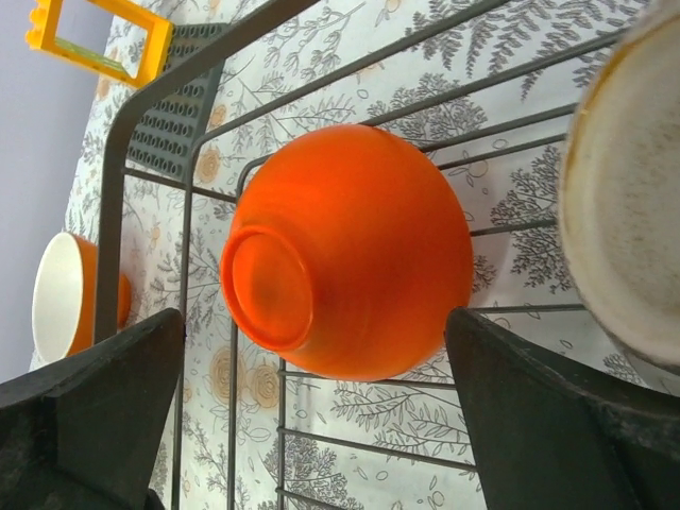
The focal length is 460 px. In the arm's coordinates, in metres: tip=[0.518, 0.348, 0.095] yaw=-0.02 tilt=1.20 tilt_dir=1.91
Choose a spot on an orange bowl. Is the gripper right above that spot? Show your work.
Orange bowl: pixel (352, 256)
Spot straight below the gripper: (319, 317)
Error right in the picture ≈ 0.013 m
Error up in the picture ≈ 0.018 m
Picture right, in the arm's axes = (cos(yaw), sin(yaw)) = (cos(-0.02), sin(-0.02)) = (1.000, -0.020)
Picture up, in the arm's axes = (-sin(yaw), cos(yaw)) = (0.020, 1.000)
Move = error right · picture right + error up · picture up = 0.013 · (1.000, -0.020) + 0.018 · (0.020, 1.000) = (0.013, 0.018) m
New position = tip + move = (0.518, 0.348) + (0.013, 0.018) = (0.531, 0.366) m
Length of the move = √(0.013² + 0.018²) = 0.022 m
Lined up (within 0.02 m)? 0.022 ≥ 0.02, so no
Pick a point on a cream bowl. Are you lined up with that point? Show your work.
Cream bowl: pixel (670, 191)
Spot straight below the gripper: (319, 317)
Error right in the picture ≈ 0.098 m
Error up in the picture ≈ 0.014 m
Picture right, in the arm's axes = (cos(yaw), sin(yaw)) = (cos(-0.02), sin(-0.02)) = (1.000, -0.020)
Picture up, in the arm's axes = (-sin(yaw), cos(yaw)) = (0.020, 1.000)
Move = error right · picture right + error up · picture up = 0.098 · (1.000, -0.020) + 0.014 · (0.020, 1.000) = (0.098, 0.012) m
New position = tip + move = (0.518, 0.348) + (0.098, 0.012) = (0.616, 0.360) m
Length of the move = √(0.098² + 0.012²) = 0.099 m
Lined up (within 0.02 m)? 0.099 ≥ 0.02, so no
